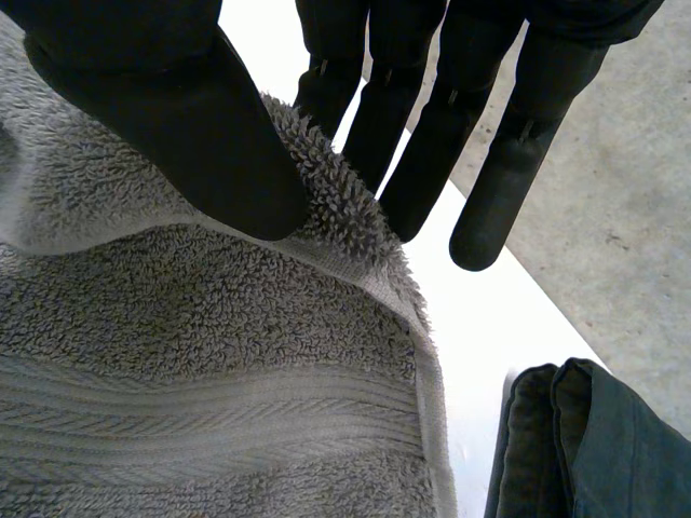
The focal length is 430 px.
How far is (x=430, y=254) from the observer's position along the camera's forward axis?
0.395 metres

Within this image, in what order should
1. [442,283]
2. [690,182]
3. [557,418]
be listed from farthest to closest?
[690,182], [442,283], [557,418]

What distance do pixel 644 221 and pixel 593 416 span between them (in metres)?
0.363

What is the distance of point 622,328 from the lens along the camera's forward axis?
1.778 ft

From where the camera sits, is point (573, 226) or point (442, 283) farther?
point (573, 226)

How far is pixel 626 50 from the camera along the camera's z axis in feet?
1.486

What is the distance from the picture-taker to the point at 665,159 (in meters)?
0.468

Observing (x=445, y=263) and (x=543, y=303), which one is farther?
(x=543, y=303)

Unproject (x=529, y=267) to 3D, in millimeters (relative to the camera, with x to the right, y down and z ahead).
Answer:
(253, 16, 571)

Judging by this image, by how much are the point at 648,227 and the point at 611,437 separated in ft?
1.204

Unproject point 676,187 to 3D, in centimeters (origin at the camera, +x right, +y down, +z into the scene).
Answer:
(37.6, -7.7, 47.3)

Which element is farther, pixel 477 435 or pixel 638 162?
pixel 638 162

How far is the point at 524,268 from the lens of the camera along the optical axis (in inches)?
22.60

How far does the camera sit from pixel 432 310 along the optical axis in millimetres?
333

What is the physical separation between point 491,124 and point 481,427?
0.388m

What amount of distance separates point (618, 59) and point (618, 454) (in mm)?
426

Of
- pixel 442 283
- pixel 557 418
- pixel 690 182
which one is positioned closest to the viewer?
pixel 557 418

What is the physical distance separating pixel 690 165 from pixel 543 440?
37.1 centimetres

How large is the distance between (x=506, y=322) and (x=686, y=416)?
32.2 cm

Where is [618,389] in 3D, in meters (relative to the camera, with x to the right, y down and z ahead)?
(0.167, 0.081, 0.254)

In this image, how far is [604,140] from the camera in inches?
19.28

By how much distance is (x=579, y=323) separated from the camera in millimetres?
566

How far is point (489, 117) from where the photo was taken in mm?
535
